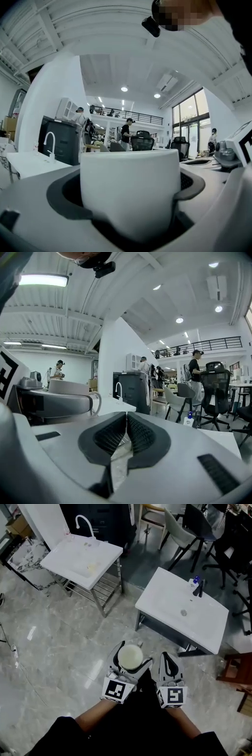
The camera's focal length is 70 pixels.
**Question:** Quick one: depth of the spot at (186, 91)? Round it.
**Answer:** Approximately 3.8m.

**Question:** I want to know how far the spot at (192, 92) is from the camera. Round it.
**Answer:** 3.5m from the camera.

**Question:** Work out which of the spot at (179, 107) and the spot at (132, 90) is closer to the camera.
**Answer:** The spot at (179, 107), I think.

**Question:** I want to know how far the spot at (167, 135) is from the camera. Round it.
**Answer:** Roughly 5.7m from the viewpoint.

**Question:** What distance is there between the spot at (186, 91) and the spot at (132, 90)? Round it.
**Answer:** Close to 4.3m.

